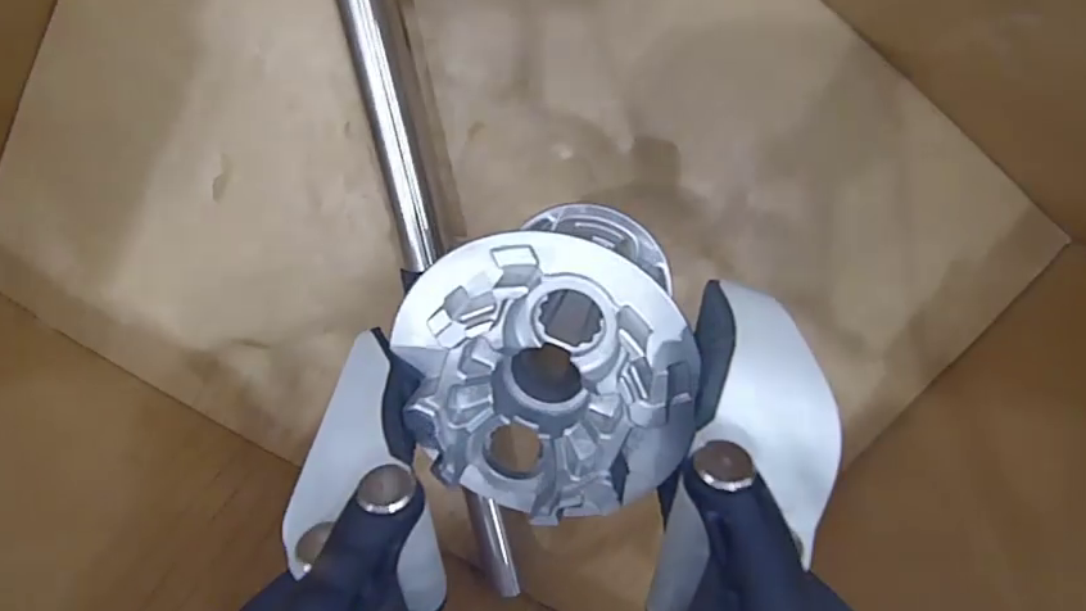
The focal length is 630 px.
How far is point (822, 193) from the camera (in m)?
0.199
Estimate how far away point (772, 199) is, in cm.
19.9
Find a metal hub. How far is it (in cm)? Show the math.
Pixel: (605, 360)
Edges: (411, 401), (695, 345)
Apparent span = sqrt((695 - 411)^2 + (401 - 345)^2) = 289 px
Actual span: about 5.1 cm
Depth = focal length * actual span / apparent span = 630 * 5.1 / 289 = 11.1 cm
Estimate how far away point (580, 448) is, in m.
0.115
